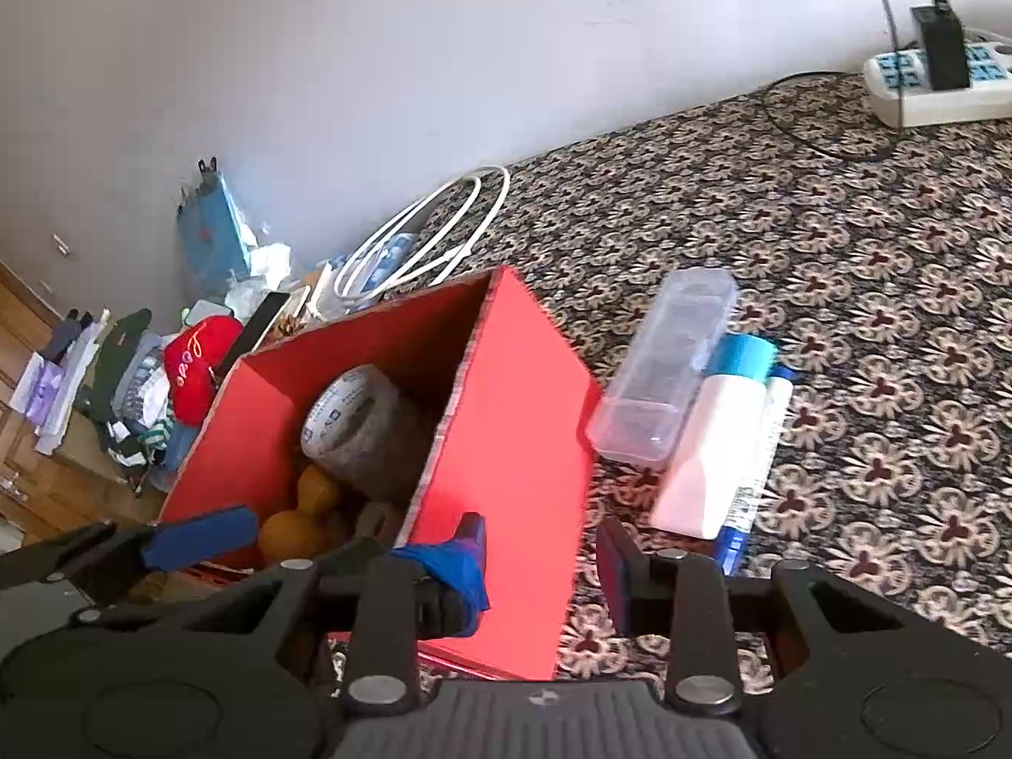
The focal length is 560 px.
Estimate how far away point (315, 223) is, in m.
0.87
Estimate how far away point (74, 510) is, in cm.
180.6
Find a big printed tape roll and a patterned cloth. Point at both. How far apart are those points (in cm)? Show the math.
Big printed tape roll: pixel (366, 434), depth: about 35.8 cm
Patterned cloth: pixel (956, 293), depth: about 26.4 cm
Difference in the image plane: about 37.6 cm
Depth difference = 35.8 - 26.4 = 9.4 cm
Distance = sqrt(difference in the image plane^2 + depth difference^2) = sqrt(37.6^2 + 9.4^2) = 38.8 cm
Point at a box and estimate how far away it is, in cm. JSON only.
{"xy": [473, 351], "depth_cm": 25.3}
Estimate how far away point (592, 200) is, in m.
0.52
